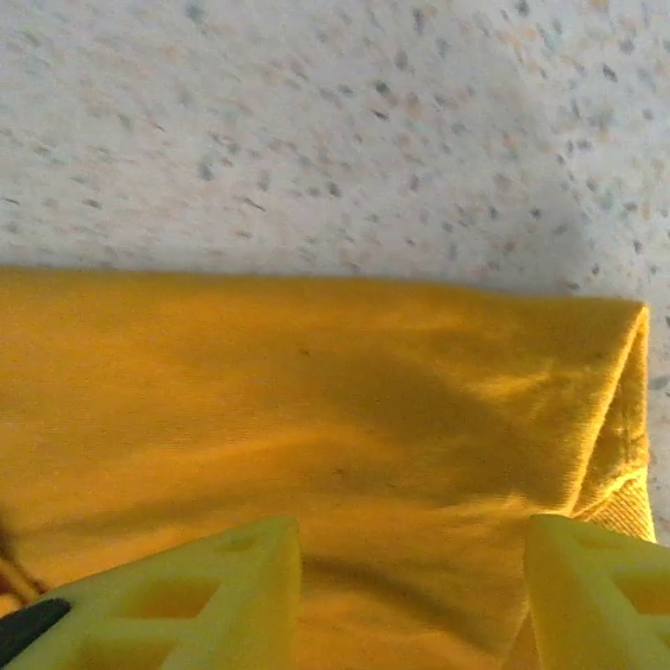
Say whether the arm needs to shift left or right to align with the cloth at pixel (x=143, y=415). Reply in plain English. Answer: Left, no doubt.
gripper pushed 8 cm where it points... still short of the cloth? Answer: No
